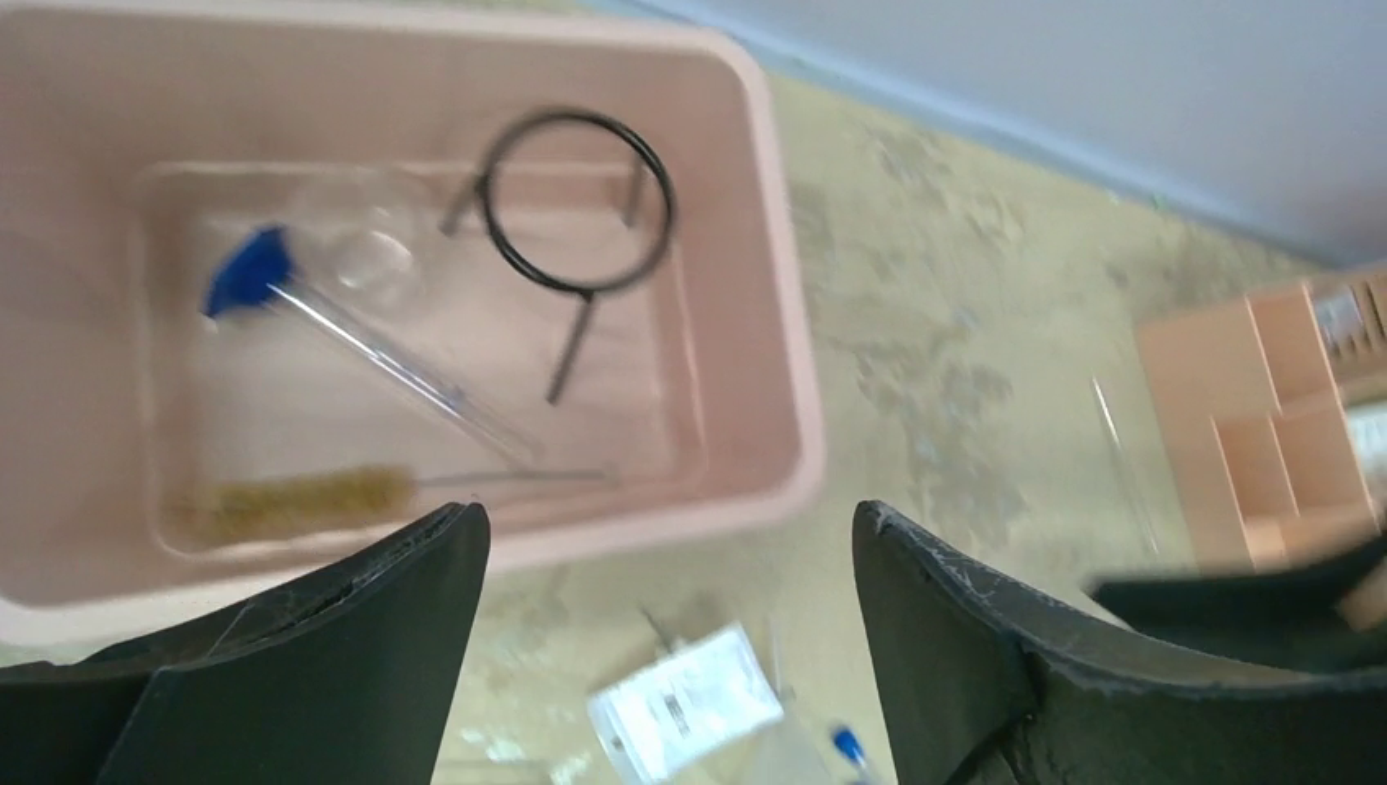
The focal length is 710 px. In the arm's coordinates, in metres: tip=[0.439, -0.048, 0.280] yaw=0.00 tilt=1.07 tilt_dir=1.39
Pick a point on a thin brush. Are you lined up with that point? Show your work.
Thin brush: at (354, 497)
Where the gripper would land, going straight down: (579, 529)
Error right in the picture: about -0.094 m
Error up in the picture: about 0.017 m
Picture right, in the arm's axes = (cos(yaw), sin(yaw)) = (cos(0.00), sin(0.00)) = (1.000, 0.000)
Picture up, in the arm's axes = (-sin(yaw), cos(yaw)) = (0.000, 1.000)
Move = error right * picture right + error up * picture up = -0.094 * (1.000, 0.000) + 0.017 * (0.000, 1.000) = (-0.094, 0.017) m
Goal = tip + move = (0.439, -0.048) + (-0.094, 0.017) = (0.345, -0.031) m
Length of the move = sqrt((-0.094)^2 + 0.017^2) = 0.096 m
Lined up (within 0.02 m)? 0.096 >= 0.02, so no
